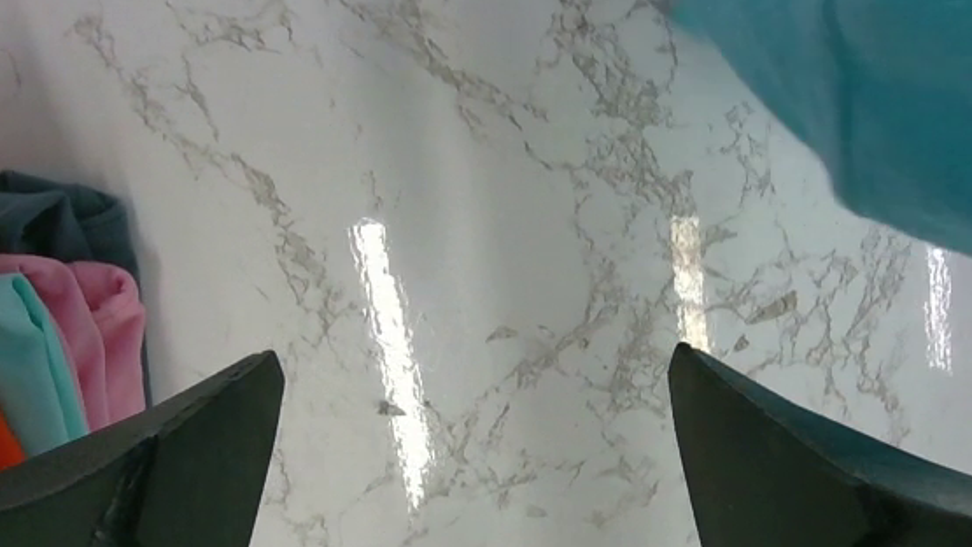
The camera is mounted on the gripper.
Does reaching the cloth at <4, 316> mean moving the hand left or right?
left
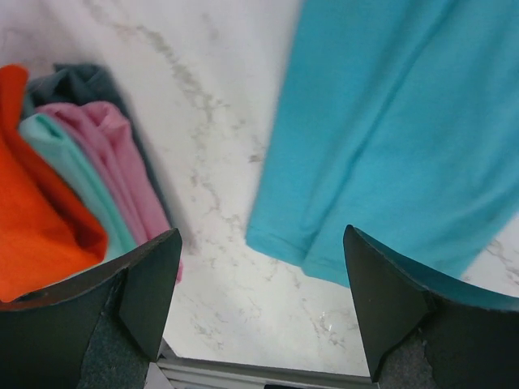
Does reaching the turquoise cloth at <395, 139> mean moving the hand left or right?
right
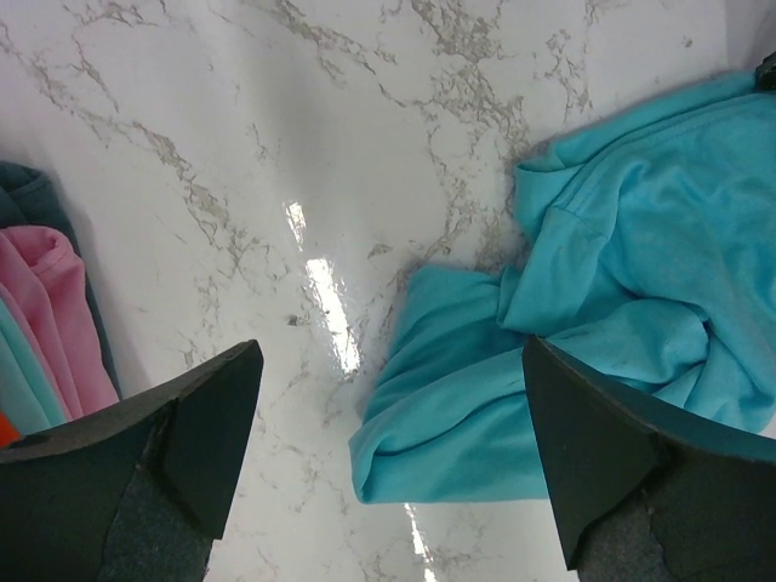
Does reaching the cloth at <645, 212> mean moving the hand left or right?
right
